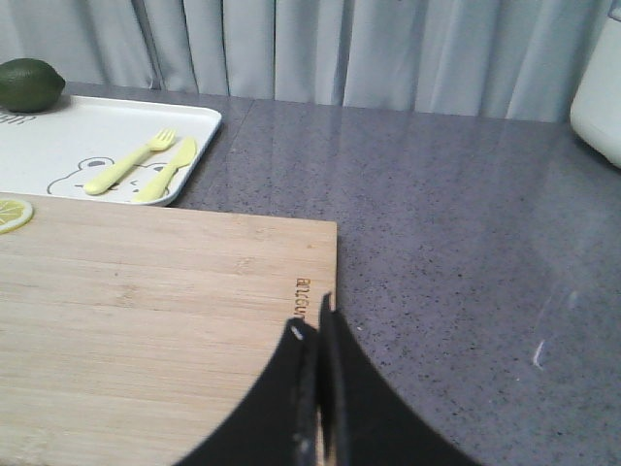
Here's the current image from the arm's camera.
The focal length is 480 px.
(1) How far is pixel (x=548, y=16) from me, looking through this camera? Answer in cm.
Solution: 63.7 cm
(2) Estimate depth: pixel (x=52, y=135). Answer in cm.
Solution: 57.3 cm
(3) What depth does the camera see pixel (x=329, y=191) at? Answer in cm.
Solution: 51.0 cm
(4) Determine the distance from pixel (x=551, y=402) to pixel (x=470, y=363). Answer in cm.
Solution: 5.1 cm
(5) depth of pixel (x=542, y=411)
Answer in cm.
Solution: 29.0 cm
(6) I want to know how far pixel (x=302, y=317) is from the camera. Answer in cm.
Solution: 32.0 cm
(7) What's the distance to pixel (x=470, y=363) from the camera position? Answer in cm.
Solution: 31.8 cm
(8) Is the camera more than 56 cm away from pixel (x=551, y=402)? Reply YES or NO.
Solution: NO
